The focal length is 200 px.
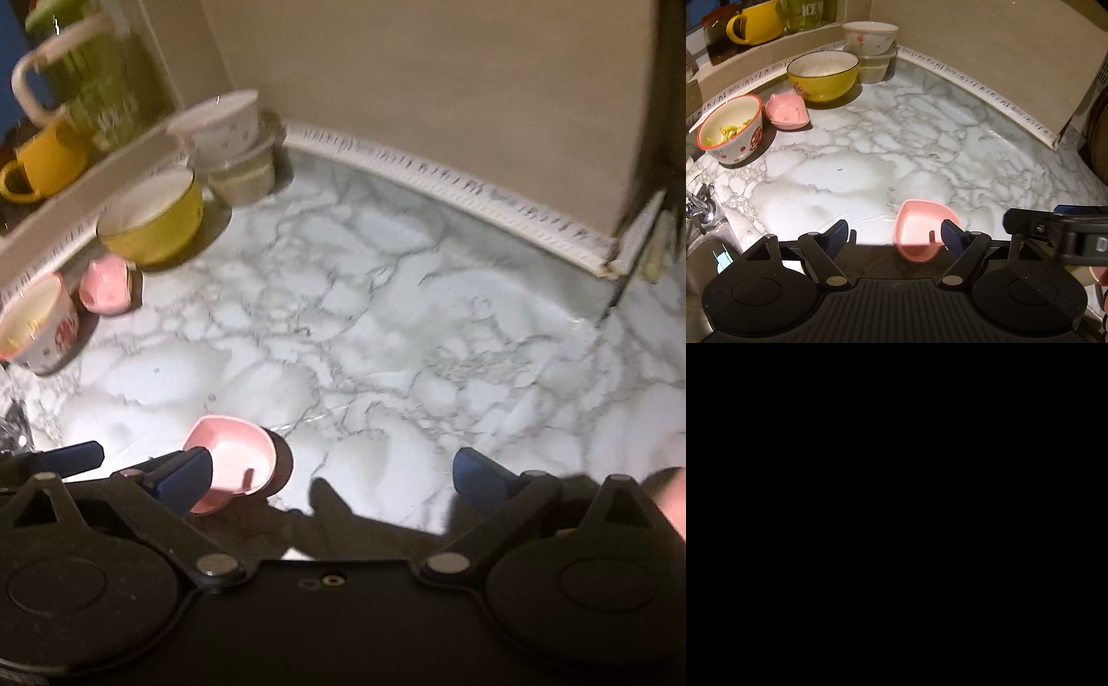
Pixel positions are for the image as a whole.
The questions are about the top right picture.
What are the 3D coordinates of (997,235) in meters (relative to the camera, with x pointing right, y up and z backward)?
(0.134, -0.079, -0.227)

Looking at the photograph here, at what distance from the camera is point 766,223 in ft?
0.63

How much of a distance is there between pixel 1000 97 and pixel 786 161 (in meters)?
0.38

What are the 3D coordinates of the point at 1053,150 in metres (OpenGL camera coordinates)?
(0.295, 0.046, -0.277)

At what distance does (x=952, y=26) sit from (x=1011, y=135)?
238 mm

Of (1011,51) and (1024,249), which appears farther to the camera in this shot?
(1011,51)

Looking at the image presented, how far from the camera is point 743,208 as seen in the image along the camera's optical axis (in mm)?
197

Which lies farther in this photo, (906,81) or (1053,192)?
(906,81)

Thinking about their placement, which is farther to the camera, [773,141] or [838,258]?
[773,141]

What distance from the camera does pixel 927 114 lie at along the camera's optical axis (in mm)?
351

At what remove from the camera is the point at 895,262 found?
0.20 meters

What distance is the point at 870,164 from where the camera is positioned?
0.27 m

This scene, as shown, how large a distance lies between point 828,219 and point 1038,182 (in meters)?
0.35

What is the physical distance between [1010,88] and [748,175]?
453mm

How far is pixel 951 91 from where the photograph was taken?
0.36 metres

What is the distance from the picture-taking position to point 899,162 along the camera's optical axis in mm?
274

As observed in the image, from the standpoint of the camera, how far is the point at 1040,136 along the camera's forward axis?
11.32 inches
